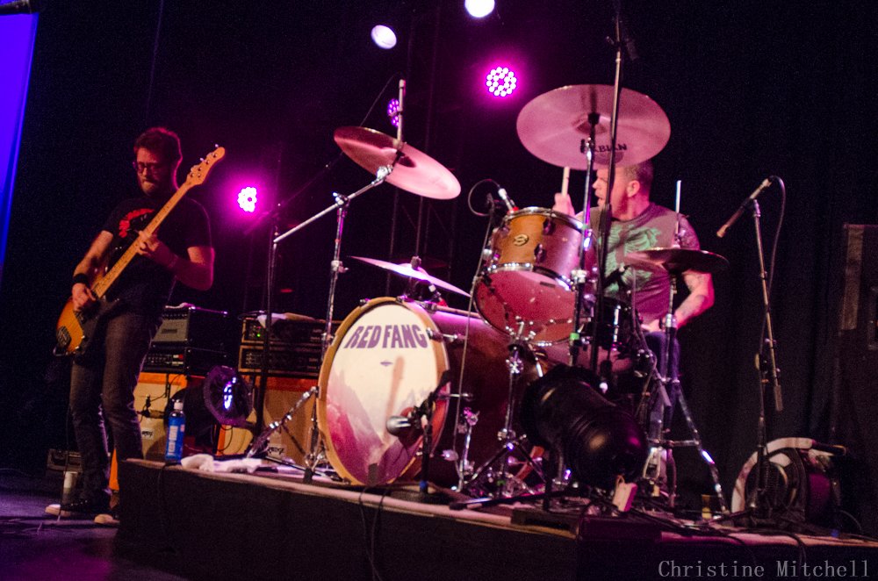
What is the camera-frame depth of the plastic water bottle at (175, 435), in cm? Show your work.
Opposite edges: (178, 399), (173, 463)
True size across the line of sight: about 40.4 cm
Size in the image = sqrt((178 - 173)^2 + (463 - 399)^2) = 64 px
Focal length: about 770 px
Depth = focal length * true size / size in the image = 770 * 40.4 / 64 = 486.1 cm
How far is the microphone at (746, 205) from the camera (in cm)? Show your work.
Opposite edges: (772, 177), (717, 236)
True size across the line of sight: about 41.5 cm
Size in the image = sqrt((772 - 717)^2 + (236 - 177)^2) = 81 px
Depth = focal length * true size / size in the image = 770 * 41.5 / 81 = 394.5 cm
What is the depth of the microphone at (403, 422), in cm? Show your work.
Opposite edges: (385, 423), (417, 423)
True size across the line of sight: about 13.4 cm
Size in the image = 417 - 385 = 32 px
Depth = focal length * true size / size in the image = 770 * 13.4 / 32 = 322.4 cm
